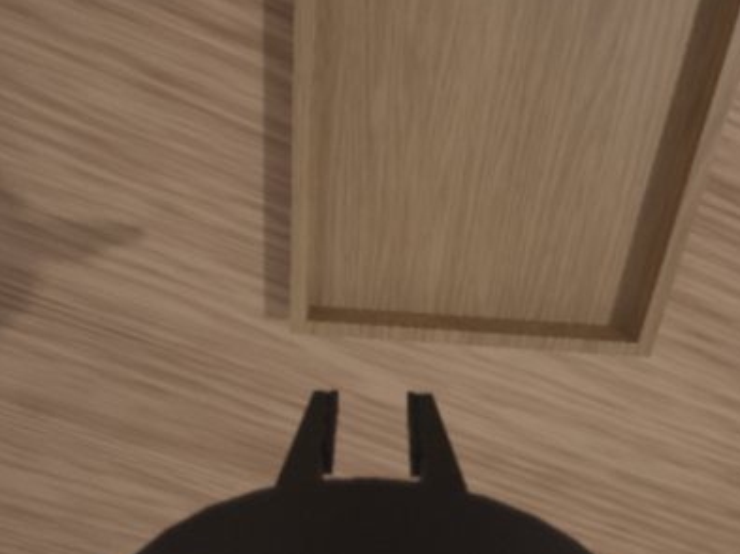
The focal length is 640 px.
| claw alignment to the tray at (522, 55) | Right 0.055 metres, up 0.070 metres |
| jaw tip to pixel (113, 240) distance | 0.174 metres |
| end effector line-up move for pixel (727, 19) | Right 0.125 metres, up 0.083 metres |
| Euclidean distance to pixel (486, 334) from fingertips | 0.134 metres |
